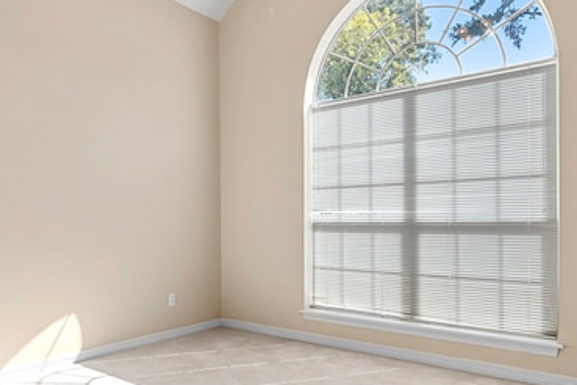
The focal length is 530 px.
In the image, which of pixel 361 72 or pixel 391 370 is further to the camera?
pixel 361 72

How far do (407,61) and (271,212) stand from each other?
1.55 metres

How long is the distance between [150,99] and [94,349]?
1.99 metres

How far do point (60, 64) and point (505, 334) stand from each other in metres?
3.42

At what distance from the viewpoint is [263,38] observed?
4.60 m

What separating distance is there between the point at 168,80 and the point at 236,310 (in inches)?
82.5

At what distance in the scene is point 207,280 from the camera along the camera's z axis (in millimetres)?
4671

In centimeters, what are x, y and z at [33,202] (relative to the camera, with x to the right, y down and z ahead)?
(-167, 6, 327)

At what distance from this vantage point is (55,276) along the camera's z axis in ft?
11.1

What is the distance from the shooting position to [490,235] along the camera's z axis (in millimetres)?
3630

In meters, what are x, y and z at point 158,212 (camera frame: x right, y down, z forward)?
(-1.06, 0.16, 4.21)

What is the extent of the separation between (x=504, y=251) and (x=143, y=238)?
256cm

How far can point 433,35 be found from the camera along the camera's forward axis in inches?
156

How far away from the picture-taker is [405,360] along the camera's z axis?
379 cm

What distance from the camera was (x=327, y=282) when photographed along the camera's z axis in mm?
4304

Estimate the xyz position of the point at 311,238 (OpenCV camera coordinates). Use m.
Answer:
(0.18, 0.38, 4.38)

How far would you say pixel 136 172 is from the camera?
158 inches

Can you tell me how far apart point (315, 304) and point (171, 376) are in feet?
4.82

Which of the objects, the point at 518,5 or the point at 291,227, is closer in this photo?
the point at 518,5

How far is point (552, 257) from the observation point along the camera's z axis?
341 cm
